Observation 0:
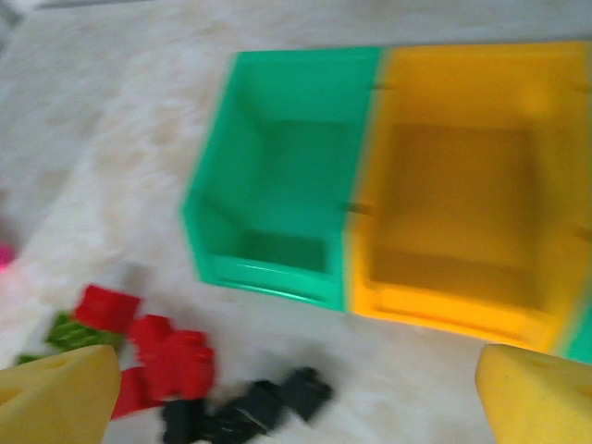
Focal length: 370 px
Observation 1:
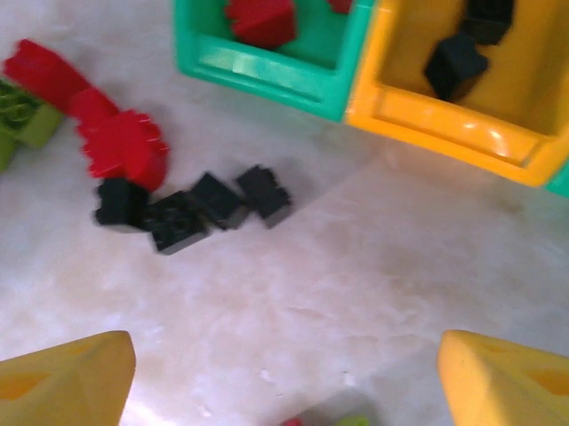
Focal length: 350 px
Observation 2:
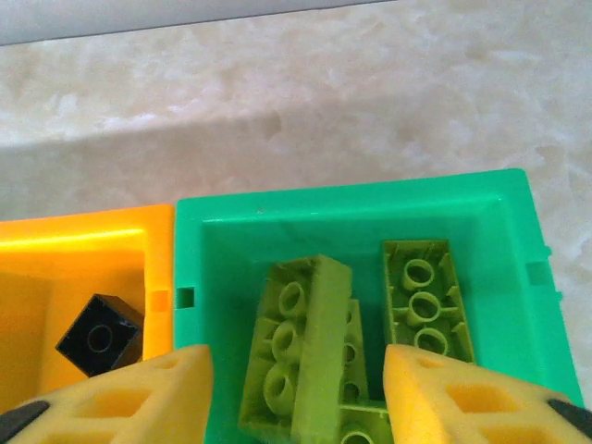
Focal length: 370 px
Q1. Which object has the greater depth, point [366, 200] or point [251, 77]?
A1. point [251, 77]

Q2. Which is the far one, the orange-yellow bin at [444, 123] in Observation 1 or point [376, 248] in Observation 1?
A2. point [376, 248] in Observation 1

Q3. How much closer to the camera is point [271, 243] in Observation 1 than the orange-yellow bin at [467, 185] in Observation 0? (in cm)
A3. 4.4

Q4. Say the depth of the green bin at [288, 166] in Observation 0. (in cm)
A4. 33.3

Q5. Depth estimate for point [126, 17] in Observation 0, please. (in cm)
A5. 48.5

